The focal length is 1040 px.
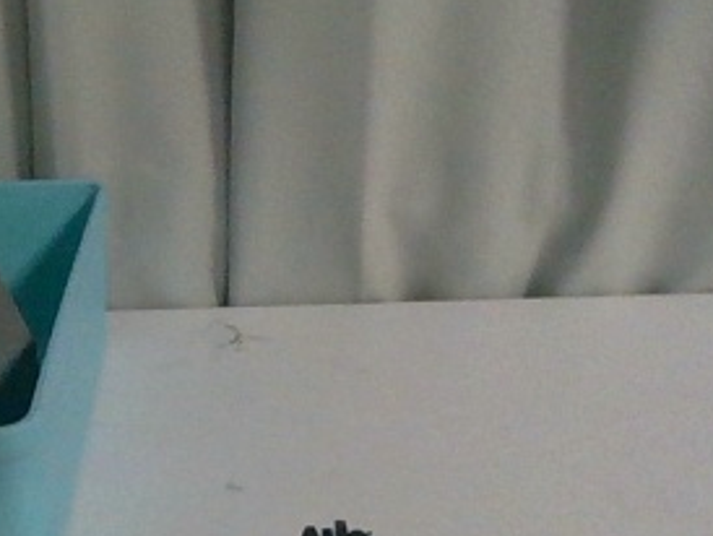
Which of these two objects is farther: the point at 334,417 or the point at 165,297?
the point at 165,297

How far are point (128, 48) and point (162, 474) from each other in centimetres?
23.2

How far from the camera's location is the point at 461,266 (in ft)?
2.208

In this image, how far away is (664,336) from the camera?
649mm

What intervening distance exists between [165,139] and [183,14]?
2.88 inches

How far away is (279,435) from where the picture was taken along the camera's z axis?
54.3 centimetres

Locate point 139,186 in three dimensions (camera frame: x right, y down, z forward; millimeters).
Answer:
(-129, -49, 605)

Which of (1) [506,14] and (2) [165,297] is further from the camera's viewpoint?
(2) [165,297]

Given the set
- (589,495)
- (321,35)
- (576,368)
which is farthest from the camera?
(576,368)

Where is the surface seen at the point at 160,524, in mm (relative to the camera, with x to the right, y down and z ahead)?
(-93, 121, 477)

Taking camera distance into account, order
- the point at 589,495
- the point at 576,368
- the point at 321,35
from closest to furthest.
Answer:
the point at 589,495 → the point at 321,35 → the point at 576,368

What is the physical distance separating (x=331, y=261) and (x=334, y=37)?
0.146 metres

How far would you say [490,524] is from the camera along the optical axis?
0.494 m

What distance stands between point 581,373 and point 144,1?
1.051 ft

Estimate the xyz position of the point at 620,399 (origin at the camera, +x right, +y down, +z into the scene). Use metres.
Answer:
(0.142, 0.073, 0.589)

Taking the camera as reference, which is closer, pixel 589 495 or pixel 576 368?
pixel 589 495

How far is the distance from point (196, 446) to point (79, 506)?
0.235 ft

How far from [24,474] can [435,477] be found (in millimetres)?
217

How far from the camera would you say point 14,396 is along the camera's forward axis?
45.9cm

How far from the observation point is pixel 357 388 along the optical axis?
1.914ft

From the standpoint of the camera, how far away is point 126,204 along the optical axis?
0.609 m

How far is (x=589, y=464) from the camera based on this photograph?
0.538 metres

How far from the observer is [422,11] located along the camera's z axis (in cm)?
57.8
